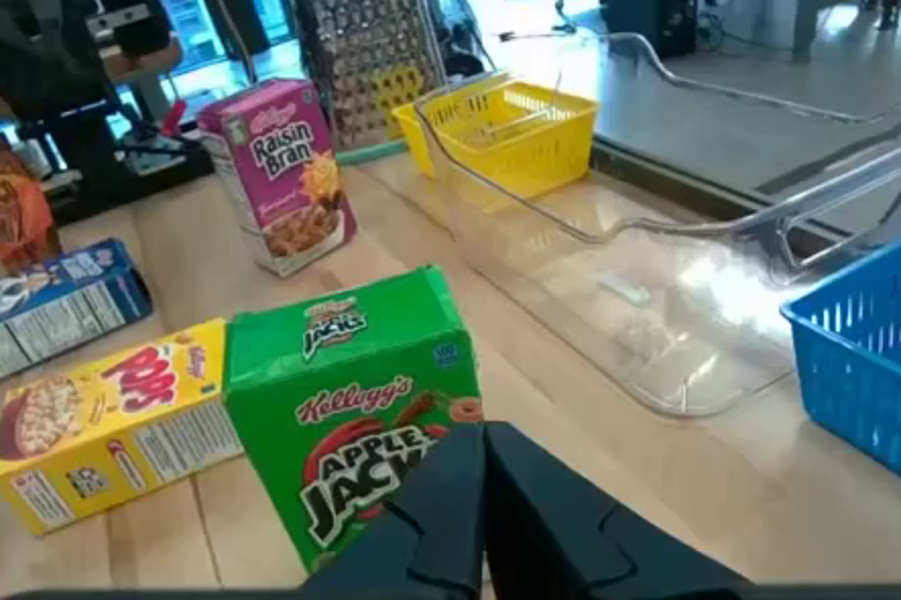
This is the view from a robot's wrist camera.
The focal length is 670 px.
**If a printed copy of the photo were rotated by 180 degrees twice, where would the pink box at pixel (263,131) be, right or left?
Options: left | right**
left

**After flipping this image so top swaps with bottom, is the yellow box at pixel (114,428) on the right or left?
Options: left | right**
left

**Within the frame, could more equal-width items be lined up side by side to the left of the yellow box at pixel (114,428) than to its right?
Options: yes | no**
no

